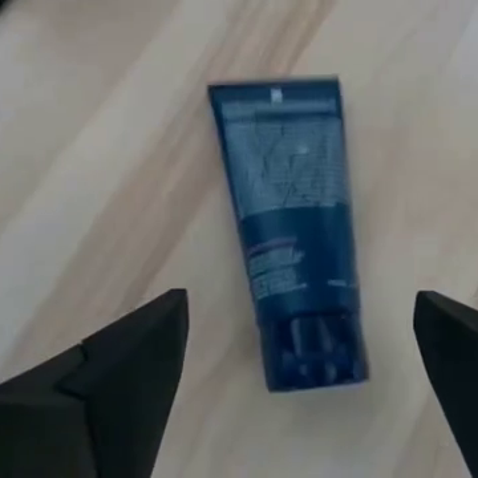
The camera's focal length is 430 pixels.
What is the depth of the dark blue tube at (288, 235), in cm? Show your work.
True span: about 9.4 cm
Opposite edges: (274, 82), (304, 390)
Span in pixels = sqrt((304 - 274)^2 + (390 - 82)^2) = 309 px
Depth = focal length * true span / span in pixels = 430 * 9.4 / 309 = 13.1 cm
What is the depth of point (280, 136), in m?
0.133
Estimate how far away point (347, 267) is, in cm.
13.1
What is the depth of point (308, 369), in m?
0.121
